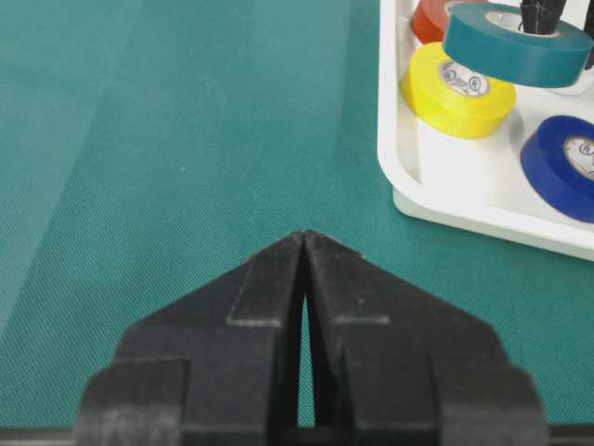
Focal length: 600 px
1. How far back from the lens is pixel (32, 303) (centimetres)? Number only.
25.7
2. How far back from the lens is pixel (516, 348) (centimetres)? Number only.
32.6
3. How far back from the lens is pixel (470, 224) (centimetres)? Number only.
34.2
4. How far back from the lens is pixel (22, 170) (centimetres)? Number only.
29.5
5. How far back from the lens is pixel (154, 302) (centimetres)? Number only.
27.5
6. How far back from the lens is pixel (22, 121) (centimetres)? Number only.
31.2
